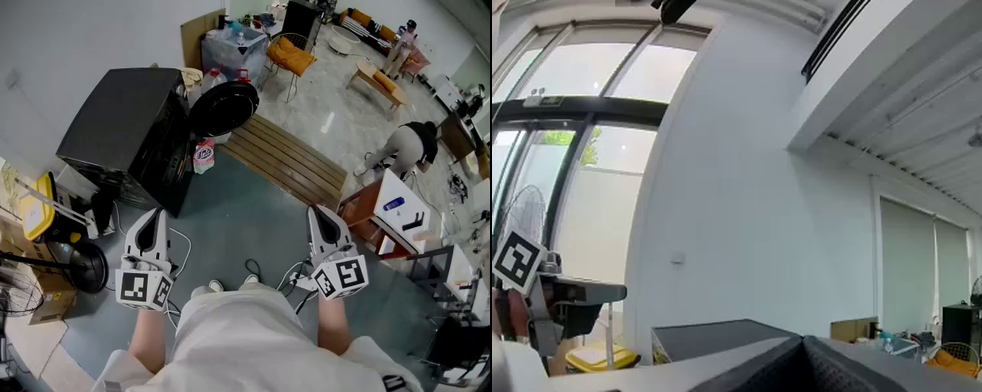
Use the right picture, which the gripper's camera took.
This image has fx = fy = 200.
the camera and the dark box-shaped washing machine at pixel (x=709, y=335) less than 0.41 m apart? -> no
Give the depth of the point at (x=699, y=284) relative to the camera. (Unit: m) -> about 1.44 m
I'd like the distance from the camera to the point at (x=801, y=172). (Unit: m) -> about 1.89 m
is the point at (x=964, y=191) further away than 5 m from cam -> no
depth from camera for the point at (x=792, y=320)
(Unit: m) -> about 1.40 m
